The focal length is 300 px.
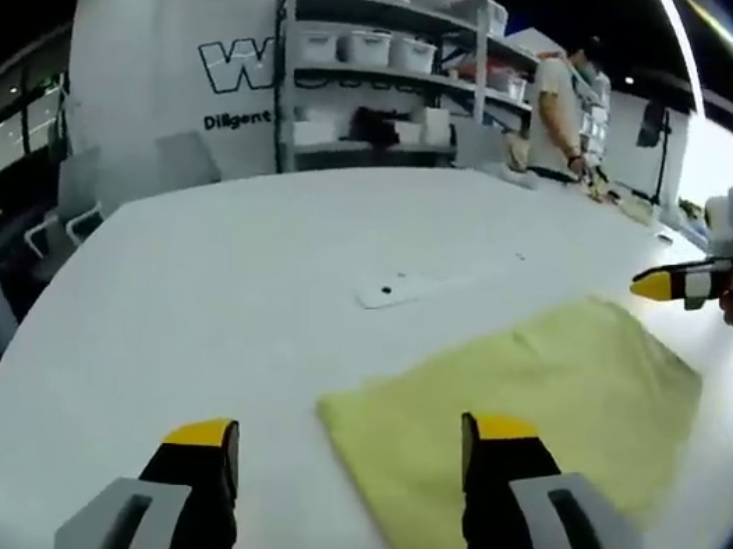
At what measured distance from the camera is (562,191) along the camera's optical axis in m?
0.95

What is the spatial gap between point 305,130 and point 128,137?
1.35m

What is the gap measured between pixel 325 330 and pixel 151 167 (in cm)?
229.0

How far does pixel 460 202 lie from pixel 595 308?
1.238 ft

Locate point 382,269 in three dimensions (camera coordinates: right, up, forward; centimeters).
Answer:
(1.8, 0.6, 33.0)

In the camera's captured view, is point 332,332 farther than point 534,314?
No

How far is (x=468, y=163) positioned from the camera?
6.492 ft

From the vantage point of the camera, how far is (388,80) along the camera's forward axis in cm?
211.3

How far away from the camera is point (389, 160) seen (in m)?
2.43

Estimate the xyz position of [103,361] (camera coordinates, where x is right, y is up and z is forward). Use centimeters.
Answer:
(-22.8, -7.4, 17.3)

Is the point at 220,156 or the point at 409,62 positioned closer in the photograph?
the point at 409,62

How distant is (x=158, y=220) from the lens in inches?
18.01

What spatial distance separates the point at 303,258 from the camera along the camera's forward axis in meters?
0.34

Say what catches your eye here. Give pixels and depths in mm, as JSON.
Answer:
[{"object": "yellow garment", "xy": [521, 399], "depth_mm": 178}, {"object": "white table", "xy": [215, 301], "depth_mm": 262}]

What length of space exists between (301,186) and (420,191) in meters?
0.27

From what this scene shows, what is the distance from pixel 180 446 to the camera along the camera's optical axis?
0.223 feet

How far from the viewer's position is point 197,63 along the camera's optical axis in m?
1.53

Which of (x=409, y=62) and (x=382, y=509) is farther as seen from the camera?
(x=409, y=62)
